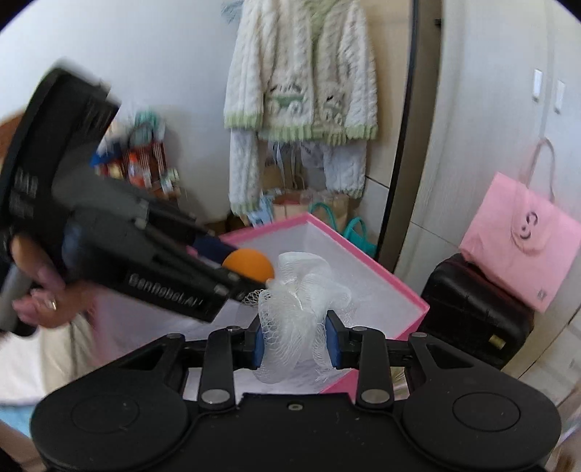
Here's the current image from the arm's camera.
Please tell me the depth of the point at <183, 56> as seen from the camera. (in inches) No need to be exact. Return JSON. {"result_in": 38}
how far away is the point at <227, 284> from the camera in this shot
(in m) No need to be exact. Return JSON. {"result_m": 0.13}
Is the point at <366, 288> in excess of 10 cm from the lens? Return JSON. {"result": true}
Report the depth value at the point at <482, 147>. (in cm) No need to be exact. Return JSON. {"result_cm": 60}
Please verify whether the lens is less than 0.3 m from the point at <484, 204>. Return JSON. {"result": false}
